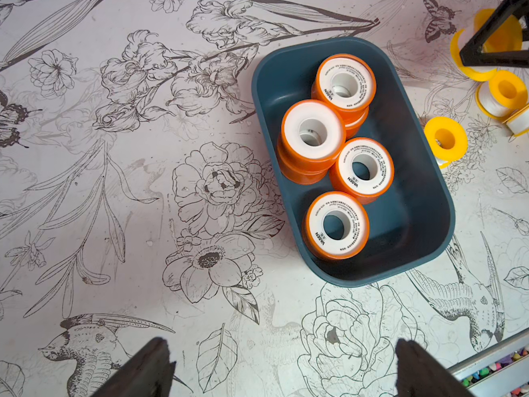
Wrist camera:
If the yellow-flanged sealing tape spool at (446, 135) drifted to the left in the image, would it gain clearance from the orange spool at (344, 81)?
No.
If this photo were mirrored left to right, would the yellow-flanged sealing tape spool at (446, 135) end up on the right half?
No.
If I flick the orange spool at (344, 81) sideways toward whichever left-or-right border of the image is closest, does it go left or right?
Right.
